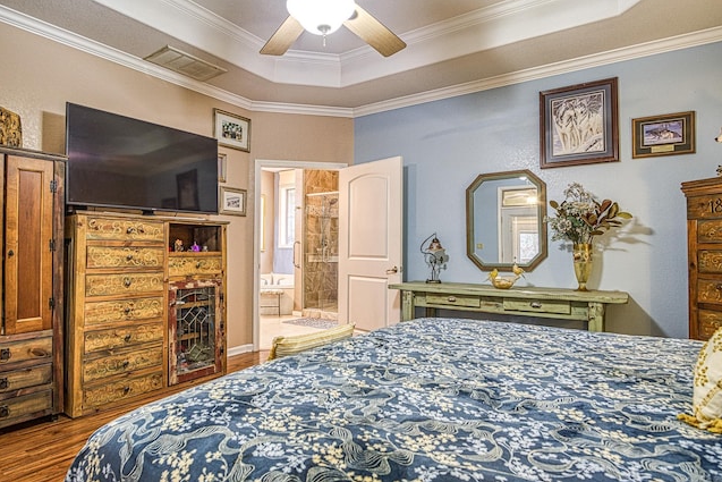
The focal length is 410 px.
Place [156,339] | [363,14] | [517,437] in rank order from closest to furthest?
[517,437] → [363,14] → [156,339]

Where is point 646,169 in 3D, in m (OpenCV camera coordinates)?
(2.25, -0.56, 3.24)

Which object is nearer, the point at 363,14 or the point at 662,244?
the point at 363,14

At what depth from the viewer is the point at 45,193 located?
2620 mm

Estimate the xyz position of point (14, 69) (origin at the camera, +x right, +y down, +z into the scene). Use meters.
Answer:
(-2.38, -1.17, 2.82)

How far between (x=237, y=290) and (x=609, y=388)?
148 inches

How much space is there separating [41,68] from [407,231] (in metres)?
3.35

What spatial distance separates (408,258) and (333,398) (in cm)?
337

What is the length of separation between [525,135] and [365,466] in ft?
11.9

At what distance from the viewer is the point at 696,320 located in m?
2.59

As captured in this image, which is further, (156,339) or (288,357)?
(156,339)

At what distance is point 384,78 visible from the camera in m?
3.88

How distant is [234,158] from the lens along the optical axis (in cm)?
431

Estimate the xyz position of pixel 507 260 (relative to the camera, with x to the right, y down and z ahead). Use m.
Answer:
(1.35, 0.18, 3.80)

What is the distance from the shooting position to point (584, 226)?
325 cm

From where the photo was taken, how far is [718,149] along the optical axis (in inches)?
119

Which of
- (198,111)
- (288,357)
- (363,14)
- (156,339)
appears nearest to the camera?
(288,357)

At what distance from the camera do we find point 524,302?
332 cm

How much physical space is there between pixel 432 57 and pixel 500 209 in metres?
1.49

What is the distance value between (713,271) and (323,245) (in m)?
5.40

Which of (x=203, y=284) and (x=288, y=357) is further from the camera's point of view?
(x=203, y=284)

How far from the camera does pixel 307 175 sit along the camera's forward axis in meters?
7.23

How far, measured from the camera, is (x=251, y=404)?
104 cm
